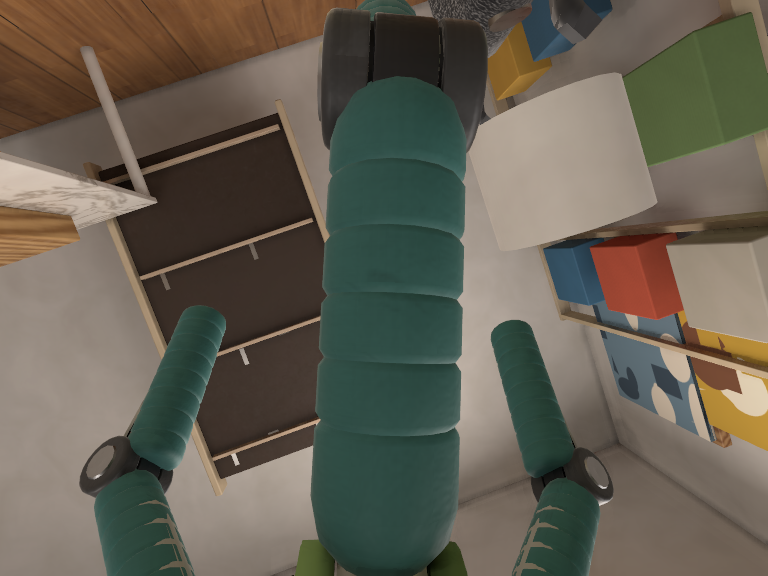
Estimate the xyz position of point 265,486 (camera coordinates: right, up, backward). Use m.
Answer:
(-0.815, -1.365, -3.140)

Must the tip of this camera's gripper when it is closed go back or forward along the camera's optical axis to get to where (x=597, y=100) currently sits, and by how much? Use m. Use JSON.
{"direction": "forward", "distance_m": 0.376}

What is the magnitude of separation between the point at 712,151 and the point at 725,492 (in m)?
1.740

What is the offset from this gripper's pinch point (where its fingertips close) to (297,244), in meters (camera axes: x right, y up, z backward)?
(-0.470, 0.230, -2.378)

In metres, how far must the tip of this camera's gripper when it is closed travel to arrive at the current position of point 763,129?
1.614

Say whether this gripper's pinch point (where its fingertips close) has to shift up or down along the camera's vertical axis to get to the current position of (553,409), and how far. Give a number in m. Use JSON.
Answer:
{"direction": "down", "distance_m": 0.043}

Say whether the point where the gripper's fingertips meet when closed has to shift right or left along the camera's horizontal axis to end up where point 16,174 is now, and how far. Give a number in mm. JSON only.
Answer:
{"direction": "left", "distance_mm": 1163}

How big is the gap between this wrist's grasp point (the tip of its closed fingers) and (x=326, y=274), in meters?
0.088

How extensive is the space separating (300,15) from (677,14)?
6.335 feet

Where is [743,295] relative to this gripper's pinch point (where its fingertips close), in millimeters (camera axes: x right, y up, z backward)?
(1086, -32, -1243)

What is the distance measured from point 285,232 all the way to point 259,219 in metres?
0.155

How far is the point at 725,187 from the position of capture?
1692 millimetres

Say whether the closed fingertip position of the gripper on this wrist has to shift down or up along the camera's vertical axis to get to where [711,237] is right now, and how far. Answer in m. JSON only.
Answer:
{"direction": "up", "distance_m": 0.156}

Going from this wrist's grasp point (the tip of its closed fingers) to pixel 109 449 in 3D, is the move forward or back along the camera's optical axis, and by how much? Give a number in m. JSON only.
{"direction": "back", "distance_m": 0.022}

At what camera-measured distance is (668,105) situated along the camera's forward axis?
1403 mm

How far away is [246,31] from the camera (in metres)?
2.616

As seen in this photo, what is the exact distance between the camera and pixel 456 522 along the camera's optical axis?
306.6cm

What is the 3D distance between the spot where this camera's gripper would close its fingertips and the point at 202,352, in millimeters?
55

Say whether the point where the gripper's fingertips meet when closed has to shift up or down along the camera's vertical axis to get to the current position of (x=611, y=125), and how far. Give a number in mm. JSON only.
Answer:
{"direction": "up", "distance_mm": 173}

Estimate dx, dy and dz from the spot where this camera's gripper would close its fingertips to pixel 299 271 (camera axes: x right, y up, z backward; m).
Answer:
(-0.461, 0.082, -2.389)
